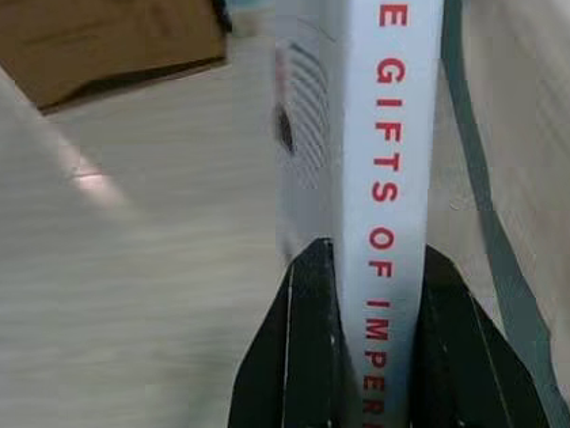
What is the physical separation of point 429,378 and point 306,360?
0.059 ft

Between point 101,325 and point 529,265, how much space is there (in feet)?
2.057

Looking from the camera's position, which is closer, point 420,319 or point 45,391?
point 420,319

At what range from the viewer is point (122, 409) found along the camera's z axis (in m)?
0.813

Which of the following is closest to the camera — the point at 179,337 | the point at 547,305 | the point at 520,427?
the point at 520,427

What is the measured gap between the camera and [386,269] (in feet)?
0.247

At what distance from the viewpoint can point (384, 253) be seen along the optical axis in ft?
0.245

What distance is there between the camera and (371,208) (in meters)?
0.073

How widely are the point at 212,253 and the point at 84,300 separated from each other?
8.21 inches

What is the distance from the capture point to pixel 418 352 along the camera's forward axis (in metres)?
0.080

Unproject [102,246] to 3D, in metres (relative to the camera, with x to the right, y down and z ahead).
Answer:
(-0.301, 0.054, 0.951)

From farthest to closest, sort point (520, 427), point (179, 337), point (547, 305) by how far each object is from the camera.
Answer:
point (179, 337) → point (547, 305) → point (520, 427)

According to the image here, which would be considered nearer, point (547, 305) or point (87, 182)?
point (547, 305)

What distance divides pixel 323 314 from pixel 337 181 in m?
0.018

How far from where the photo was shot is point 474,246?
0.815 metres

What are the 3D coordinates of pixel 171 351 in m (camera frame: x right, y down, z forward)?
(-0.162, 0.199, 0.833)

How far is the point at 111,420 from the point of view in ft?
2.658

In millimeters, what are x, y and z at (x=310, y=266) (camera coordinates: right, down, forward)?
(4, 8, 86)

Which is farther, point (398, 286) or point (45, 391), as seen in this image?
point (45, 391)

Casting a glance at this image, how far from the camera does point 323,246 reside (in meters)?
0.091

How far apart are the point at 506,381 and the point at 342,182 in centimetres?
3.2

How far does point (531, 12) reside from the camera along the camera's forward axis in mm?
498

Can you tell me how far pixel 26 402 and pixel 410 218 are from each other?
2.958ft
